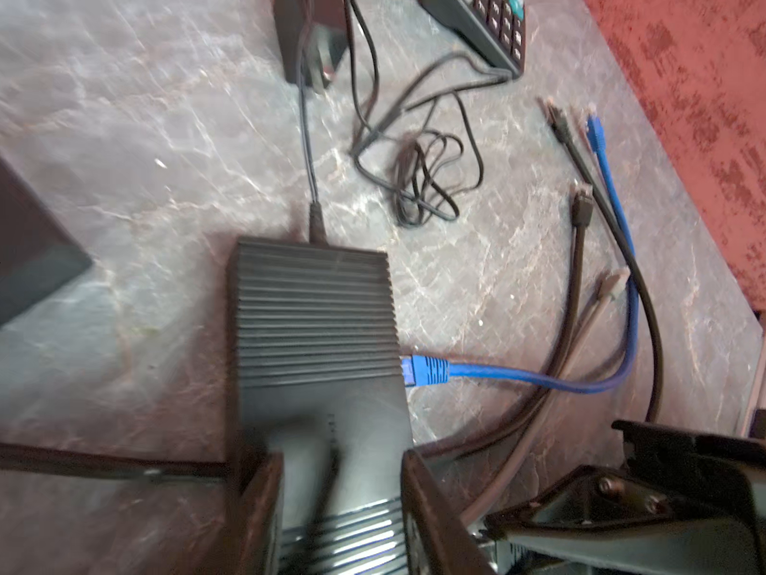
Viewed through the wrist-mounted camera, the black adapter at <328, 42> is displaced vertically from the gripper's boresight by 11.7 cm up.
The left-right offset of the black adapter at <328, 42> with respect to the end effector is 0.5 cm left.
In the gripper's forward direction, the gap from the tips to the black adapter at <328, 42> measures 13.6 cm.
